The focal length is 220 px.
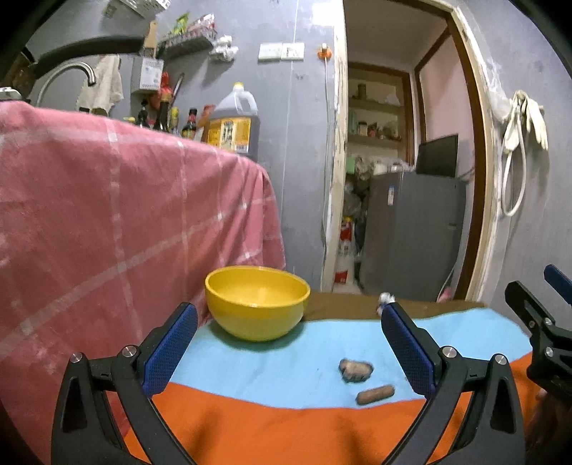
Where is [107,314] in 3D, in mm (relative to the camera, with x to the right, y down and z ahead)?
(-142, 58, 122)

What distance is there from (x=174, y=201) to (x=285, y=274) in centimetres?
19.4

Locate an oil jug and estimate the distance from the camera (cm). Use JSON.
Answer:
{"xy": [232, 122], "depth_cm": 48.1}

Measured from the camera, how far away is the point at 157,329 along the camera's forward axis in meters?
0.077

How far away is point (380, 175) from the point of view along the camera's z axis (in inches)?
49.18

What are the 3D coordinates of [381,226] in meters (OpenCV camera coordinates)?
(0.560, -0.082, 1.210)

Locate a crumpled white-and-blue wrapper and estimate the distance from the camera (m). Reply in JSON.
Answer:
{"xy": [385, 298], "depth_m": 0.301}

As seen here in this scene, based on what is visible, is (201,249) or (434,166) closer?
(201,249)

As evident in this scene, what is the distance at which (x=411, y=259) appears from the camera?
1.066m

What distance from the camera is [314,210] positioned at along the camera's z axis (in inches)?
28.13

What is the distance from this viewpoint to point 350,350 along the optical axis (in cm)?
23.9

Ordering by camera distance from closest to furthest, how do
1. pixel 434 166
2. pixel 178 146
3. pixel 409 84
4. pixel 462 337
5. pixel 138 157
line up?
1. pixel 138 157
2. pixel 178 146
3. pixel 462 337
4. pixel 434 166
5. pixel 409 84

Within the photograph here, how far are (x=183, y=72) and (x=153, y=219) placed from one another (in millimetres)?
903

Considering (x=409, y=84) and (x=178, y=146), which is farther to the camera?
(x=409, y=84)

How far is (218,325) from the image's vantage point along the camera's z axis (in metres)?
0.275

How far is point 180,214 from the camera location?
223 mm

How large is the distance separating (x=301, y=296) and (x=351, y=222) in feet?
4.792

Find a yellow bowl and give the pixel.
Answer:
(256, 302)

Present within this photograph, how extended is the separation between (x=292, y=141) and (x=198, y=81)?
0.489 meters

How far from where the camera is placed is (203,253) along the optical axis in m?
0.292
